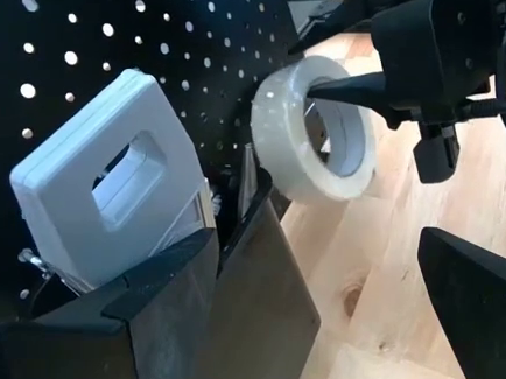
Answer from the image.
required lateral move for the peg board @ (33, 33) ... left
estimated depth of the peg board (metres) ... 0.159
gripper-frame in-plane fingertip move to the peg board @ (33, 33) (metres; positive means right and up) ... -0.120, 0.060
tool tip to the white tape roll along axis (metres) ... 0.148
